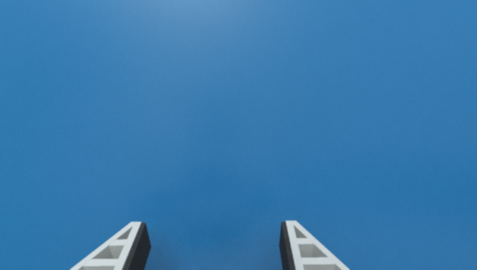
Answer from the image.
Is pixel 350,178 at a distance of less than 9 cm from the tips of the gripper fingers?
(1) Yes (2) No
(1) Yes
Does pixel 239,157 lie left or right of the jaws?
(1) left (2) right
(2) right
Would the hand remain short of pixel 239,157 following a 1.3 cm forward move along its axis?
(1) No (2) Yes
(2) Yes
